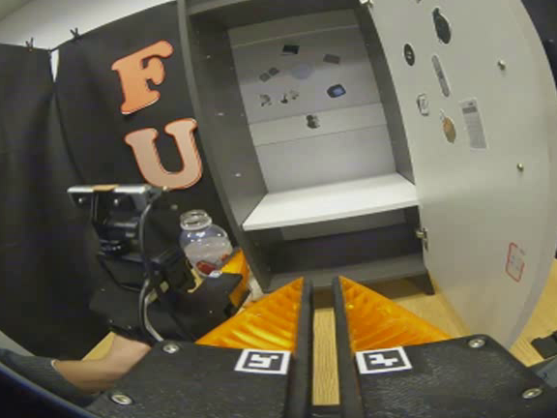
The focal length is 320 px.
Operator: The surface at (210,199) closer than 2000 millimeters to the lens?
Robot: Yes
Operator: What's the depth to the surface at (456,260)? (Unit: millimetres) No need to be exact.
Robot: 418
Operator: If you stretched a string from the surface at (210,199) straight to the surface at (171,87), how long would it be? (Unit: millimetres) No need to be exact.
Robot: 532
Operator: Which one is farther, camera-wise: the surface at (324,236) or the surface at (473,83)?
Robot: surface at (324,236)
